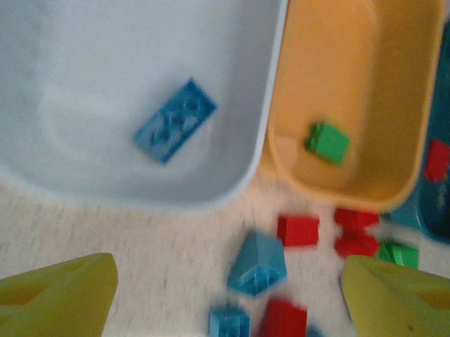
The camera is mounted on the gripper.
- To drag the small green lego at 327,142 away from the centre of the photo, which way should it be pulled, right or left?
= right
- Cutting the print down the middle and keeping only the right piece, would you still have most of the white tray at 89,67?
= no
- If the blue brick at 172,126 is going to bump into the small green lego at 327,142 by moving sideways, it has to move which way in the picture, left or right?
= right
